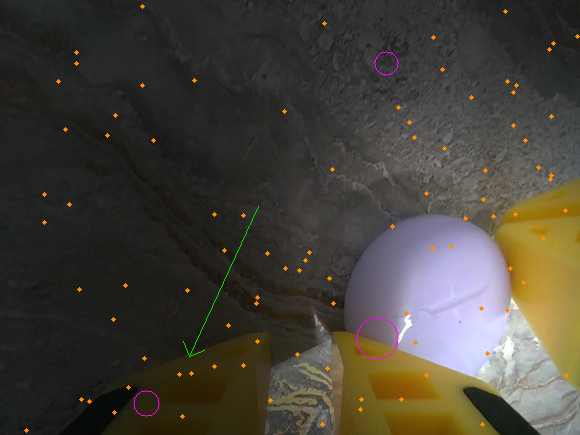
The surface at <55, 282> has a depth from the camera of 7 centimeters.
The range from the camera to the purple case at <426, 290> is 8 centimeters.
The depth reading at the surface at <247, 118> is 8 centimeters.
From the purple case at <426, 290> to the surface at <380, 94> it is 5 centimeters.
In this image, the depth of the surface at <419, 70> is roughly 10 centimeters.
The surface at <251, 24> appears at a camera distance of 8 centimeters.
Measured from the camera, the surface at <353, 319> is 9 centimeters away.
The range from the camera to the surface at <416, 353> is 9 centimeters.
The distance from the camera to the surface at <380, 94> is 9 centimeters.
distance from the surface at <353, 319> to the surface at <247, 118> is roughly 6 centimeters
